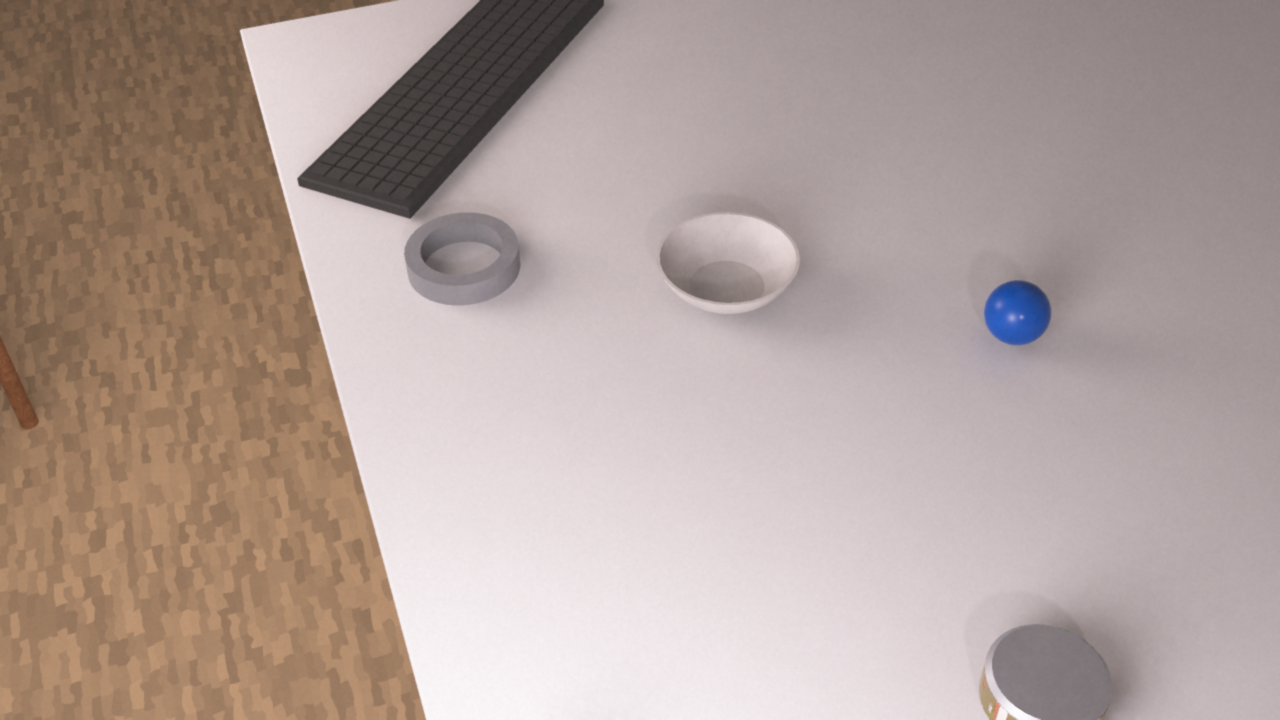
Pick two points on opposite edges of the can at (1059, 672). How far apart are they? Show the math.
True span ≈ 8.6 cm
Edge pixels: (982, 672), (1109, 672)
Apparent span = 1109 − 982 = 127 px
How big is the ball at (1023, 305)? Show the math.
True span ≈ 5.5 cm
Edge pixels: (994, 336), (1040, 289)
Apparent span = √((1040 − 994)² + (336 − 289)²) = 66 px
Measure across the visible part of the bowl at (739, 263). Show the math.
True span ≈ 12.8 cm
Edge pixels: (657, 263), (799, 263)
Apparent span = 799 − 657 = 142 px
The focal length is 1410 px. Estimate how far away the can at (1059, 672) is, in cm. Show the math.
Distance from the camera = focal length × true span ÷ apparent span = 1410 × 8.6 ÷ 127 = 95.5 cm
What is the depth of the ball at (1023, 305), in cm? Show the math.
Distance from the camera = focal length × true span ÷ apparent span = 1410 × 5.5 ÷ 66 = 117.5 cm
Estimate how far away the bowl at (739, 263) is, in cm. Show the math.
Distance from the camera = focal length × true span ÷ apparent span = 1410 × 12.8 ÷ 142 = 127.1 cm
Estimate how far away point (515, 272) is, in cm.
130.7
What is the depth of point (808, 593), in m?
1.053
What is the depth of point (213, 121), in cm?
287.9
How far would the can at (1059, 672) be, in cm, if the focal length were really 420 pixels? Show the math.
Distance from the camera = focal length × true span ÷ apparent span = 420 × 8.6 ÷ 127 = 28.4 cm
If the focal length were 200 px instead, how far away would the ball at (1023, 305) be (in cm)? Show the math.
Distance from the camera = focal length × true span ÷ apparent span = 200 × 5.5 ÷ 66 = 16.7 cm
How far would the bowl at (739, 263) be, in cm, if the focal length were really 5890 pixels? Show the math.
Distance from the camera = focal length × true span ÷ apparent span = 5890 × 12.8 ÷ 142 = 530.9 cm
